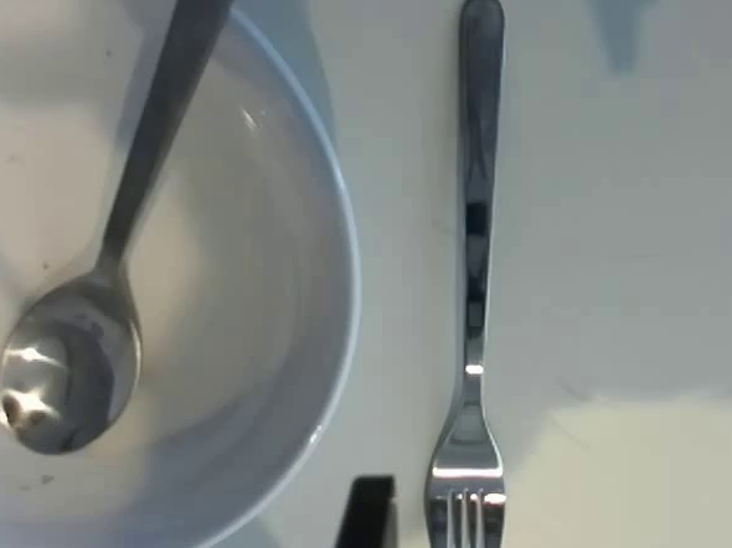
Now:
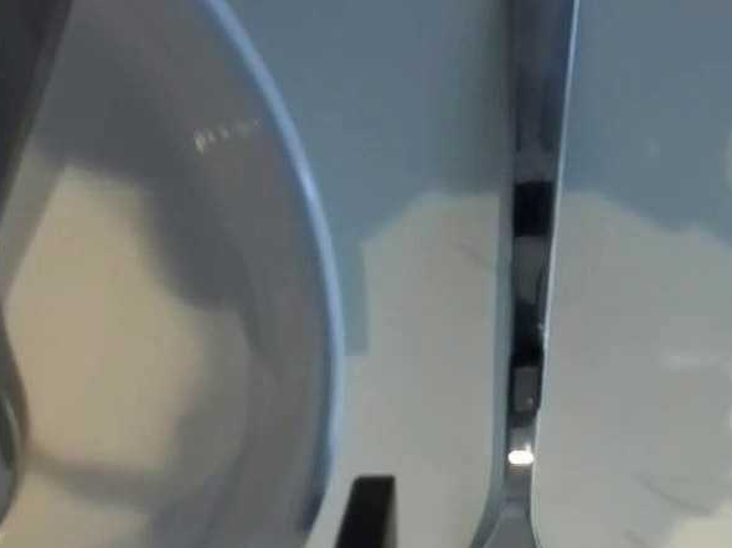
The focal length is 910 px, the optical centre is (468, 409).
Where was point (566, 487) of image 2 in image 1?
[507, 388]
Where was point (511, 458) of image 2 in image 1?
[468, 368]
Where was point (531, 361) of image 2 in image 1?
[478, 300]
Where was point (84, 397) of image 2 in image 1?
[179, 323]
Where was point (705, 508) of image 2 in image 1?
[604, 402]
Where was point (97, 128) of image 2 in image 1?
[193, 143]
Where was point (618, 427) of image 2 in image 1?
[541, 344]
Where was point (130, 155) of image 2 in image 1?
[215, 161]
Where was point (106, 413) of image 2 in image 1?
[193, 334]
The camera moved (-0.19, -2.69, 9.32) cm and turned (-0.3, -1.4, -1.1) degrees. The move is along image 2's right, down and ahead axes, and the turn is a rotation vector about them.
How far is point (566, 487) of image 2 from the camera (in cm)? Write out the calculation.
Match in image 1: (507, 388)
Lens distortion: small
With the camera's turn undone = (507, 388) rotated by (0.3, 1.4, 1.1) degrees = (530, 384)
Parallax in y = 384 - 487 = -103 px
Pixels from centre = 384 - 409 = -25 px
Depth = (focal length · move down - pixels from centre · move ahead) / parallax = (910 · (-2.69) - (-25) · 9.32) / (-103) = (-2447.9 - (-233)) / (-103) = -2214.9 / (-103) = 21.5 cm
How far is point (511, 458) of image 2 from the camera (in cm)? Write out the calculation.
Match in image 1: (468, 368)
Lens distortion: small
With the camera's turn undone = (468, 368) rotated by (0.3, 1.4, 1.1) degrees = (491, 363)
Parallax in y = 363 - 458 = -95 px
Pixels from centre = 363 - 409 = -46 px
Depth = (focal length · move down - pixels from centre · move ahead) / parallax = (910 · (-2.69) - (-46) · 9.32) / (-95) = (-2447.9 - (-428.72)) / (-95) = -2019.18 / (-95) = 21.3 cm
